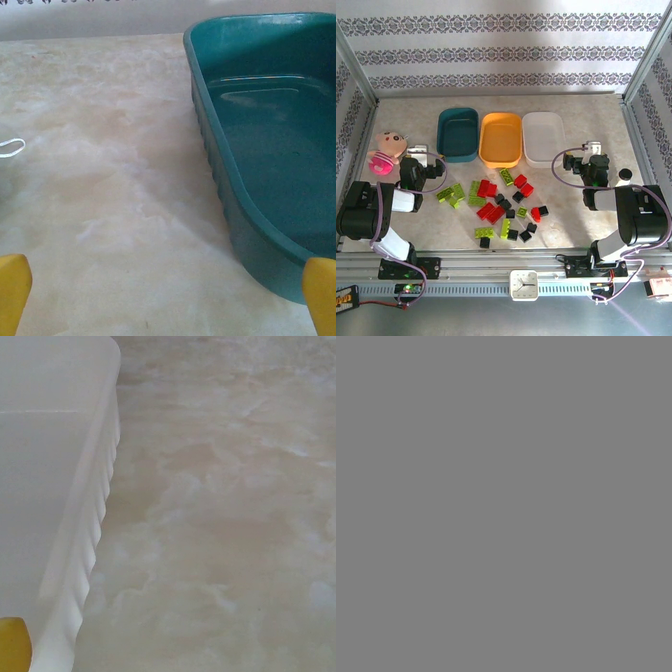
The approach-axis offset between the TCP and the white tub at (5,472) is 15 cm.
Relative to the gripper, the white tub at (5,472) is on the left.
